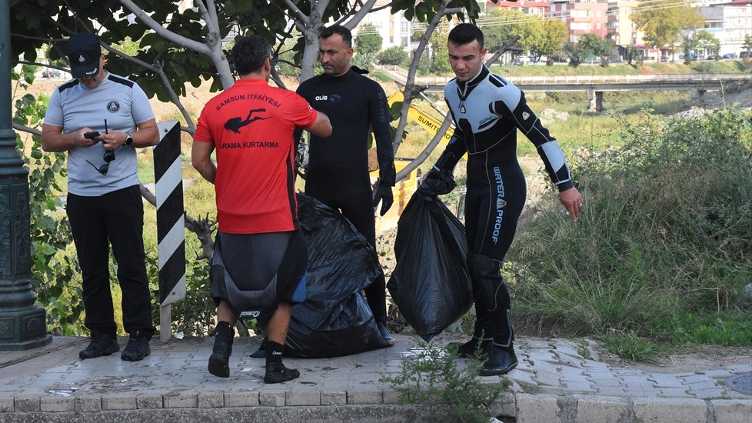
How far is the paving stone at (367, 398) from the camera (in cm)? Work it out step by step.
Edge pixels: (347, 398), (382, 397)
True size parallel to the image plane ~ 17.6 cm
Size in pixels = sqrt((382 - 347)**2 + (398 - 397)**2) = 35 px
Focal length ~ 1990 px
Distance from the camera = focal length * true size / size in pixels = 1990 * 17.6 / 35 = 1000.7 cm
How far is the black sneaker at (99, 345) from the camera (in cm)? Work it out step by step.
Edge pixels: (79, 353), (119, 346)
True size parallel to the image plane ~ 25.0 cm
Size in pixels = sqrt((119 - 79)**2 + (353 - 346)**2) = 41 px
Distance from the camera = focal length * true size / size in pixels = 1990 * 25.0 / 41 = 1213.4 cm
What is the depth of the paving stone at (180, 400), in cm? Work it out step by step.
Edge pixels: (163, 400), (197, 400)
True size parallel to the image plane ~ 17.0 cm
Size in pixels = 197 - 163 = 34 px
Distance from the camera = focal length * true size / size in pixels = 1990 * 17.0 / 34 = 995.0 cm
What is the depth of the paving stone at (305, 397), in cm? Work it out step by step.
Edge pixels: (286, 399), (320, 398)
True size parallel to the image plane ~ 17.0 cm
Size in pixels = sqrt((320 - 286)**2 + (399 - 398)**2) = 34 px
Distance from the camera = focal length * true size / size in pixels = 1990 * 17.0 / 34 = 995.0 cm
